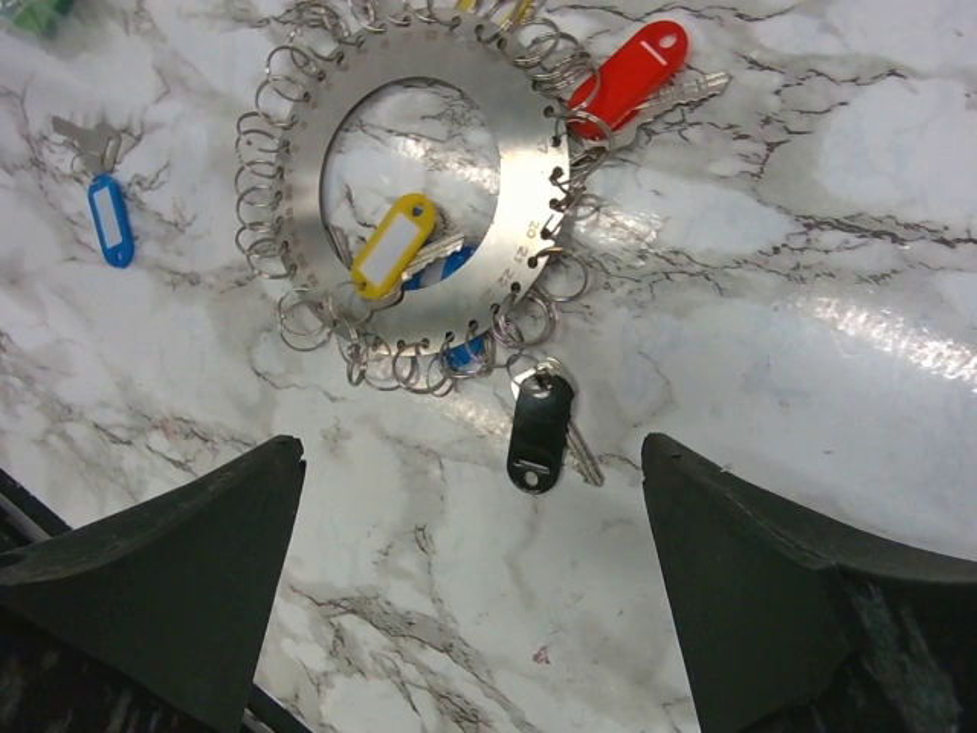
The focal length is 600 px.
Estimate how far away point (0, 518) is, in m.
0.37
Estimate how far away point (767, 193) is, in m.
0.20
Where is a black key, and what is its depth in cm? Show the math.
Position in the image: (538, 432)
Edge pixels: (521, 373), (557, 480)
Size in the image = √((557 − 521)² + (480 − 373)²) = 113 px
Physical size ≈ 4.4 cm
Distance = focal length × physical size / size in the image = 600 × 4.4 / 113 = 23.4 cm
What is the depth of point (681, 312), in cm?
21.7
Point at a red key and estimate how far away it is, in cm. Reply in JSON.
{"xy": [626, 78], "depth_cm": 21.2}
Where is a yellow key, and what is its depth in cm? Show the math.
Position in the image: (394, 246)
Edge pixels: (361, 295), (427, 197)
Size in the image = √((427 − 361)² + (295 − 197)²) = 118 px
Physical size ≈ 4.8 cm
Distance = focal length × physical size / size in the image = 600 × 4.8 / 118 = 24.4 cm
